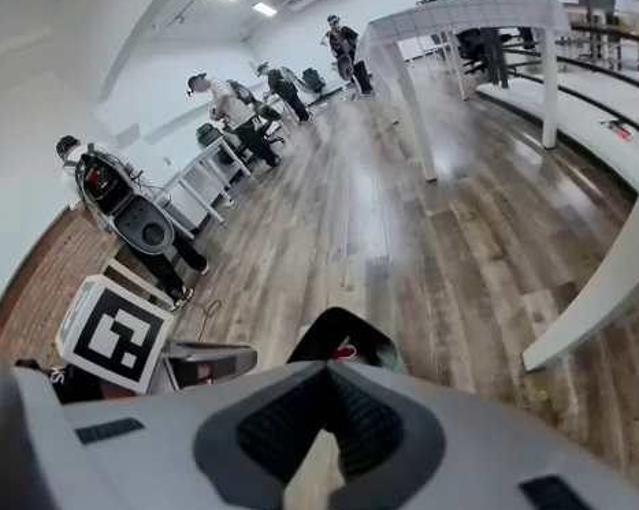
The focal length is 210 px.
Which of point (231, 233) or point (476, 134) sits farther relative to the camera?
point (231, 233)

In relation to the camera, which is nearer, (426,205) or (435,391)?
(435,391)

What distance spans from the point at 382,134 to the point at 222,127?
10.189 feet

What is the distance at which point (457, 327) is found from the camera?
0.512 m

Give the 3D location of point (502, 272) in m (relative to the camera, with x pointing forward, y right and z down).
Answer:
(0.518, 0.579, 0.054)

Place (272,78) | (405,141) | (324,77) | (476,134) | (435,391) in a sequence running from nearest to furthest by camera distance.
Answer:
(435,391) < (476,134) < (405,141) < (272,78) < (324,77)

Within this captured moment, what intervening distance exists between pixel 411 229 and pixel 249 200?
1.963 meters

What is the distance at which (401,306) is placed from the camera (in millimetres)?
652

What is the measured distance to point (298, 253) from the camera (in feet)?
3.764

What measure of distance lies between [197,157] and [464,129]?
2.799m

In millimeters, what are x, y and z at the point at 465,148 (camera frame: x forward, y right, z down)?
(961, 837, -625)

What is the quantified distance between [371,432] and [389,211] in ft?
3.294

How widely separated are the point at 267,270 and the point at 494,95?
2136mm

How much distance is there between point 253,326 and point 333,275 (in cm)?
47.8

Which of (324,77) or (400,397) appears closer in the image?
(400,397)

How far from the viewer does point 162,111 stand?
2.371 metres

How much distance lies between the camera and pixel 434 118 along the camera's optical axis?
136.3 cm

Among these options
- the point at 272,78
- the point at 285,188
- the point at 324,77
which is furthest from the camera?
the point at 324,77

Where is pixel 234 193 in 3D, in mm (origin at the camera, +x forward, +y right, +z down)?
(2974, -1290, -934)

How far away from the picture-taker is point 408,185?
101.8cm

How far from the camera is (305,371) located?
9.4 centimetres

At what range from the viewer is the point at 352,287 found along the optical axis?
0.813m

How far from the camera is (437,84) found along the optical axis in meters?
1.919
